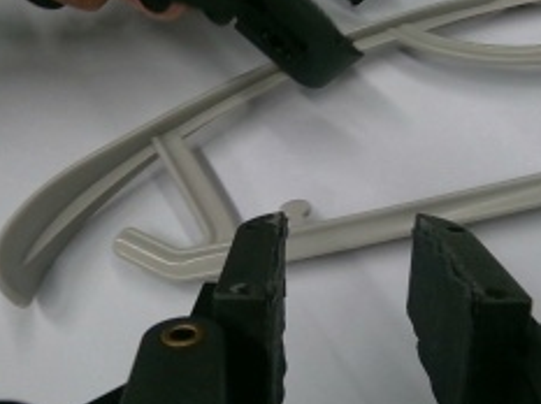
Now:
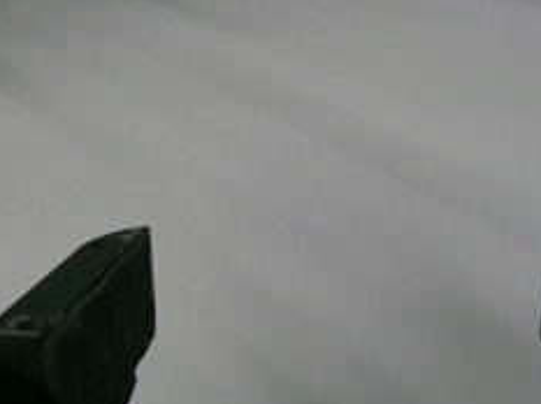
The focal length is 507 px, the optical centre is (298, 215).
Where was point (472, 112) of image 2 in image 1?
out of view
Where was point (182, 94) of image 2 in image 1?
[537, 102]
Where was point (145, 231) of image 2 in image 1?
on the gripper
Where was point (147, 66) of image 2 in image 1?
[480, 45]
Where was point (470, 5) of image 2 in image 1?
out of view
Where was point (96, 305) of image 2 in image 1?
on the gripper
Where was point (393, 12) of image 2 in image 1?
out of view
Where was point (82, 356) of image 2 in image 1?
on the gripper
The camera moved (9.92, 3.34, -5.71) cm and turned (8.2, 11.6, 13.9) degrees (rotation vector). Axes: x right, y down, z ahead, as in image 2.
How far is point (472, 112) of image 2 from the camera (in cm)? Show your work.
Same point in image 1: out of view, so can't triangulate
Depth by eye ≈ 23.1 cm
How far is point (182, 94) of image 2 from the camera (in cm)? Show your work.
Same point in image 1: (537, 102)
Lens distortion: small
Without the rotation = (537, 102) rotated by (-8.2, -11.6, -13.9) degrees = (395, 143)
Parallax in x = 395 - 182 = 213 px
Pixels from centre = 395 - 298 = 97 px
Depth = (focal length * move right - pixels from centre * move ahead) / parallax = (507 * 9.92 - 97 * (-5.71)) / 213 = (5029.44 - (-553.87)) / 213 = 5583.31 / 213 = 26.2 cm
